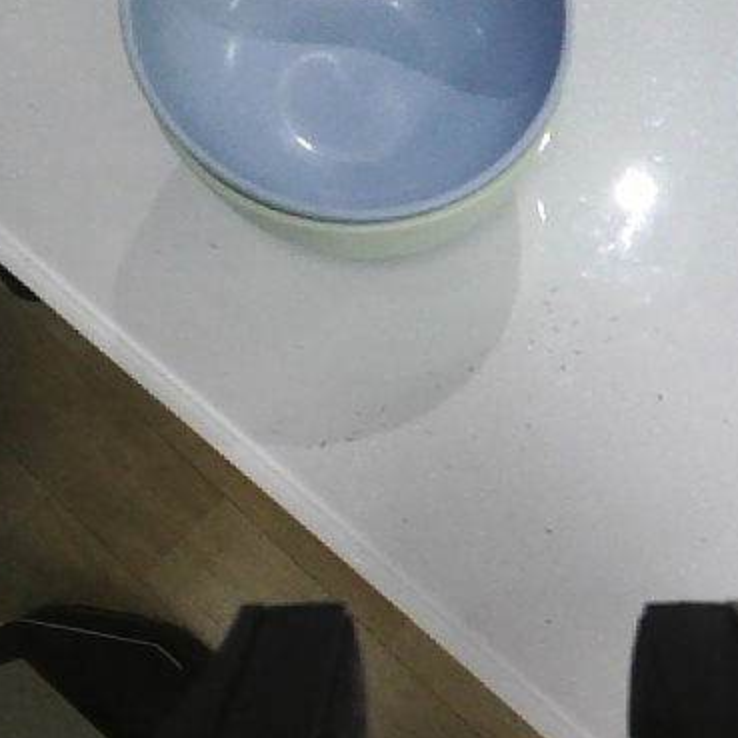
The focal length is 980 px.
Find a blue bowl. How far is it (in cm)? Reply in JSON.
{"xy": [345, 87], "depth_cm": 37.2}
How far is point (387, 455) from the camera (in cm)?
33.0
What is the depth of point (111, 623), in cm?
116.0
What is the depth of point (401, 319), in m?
0.346
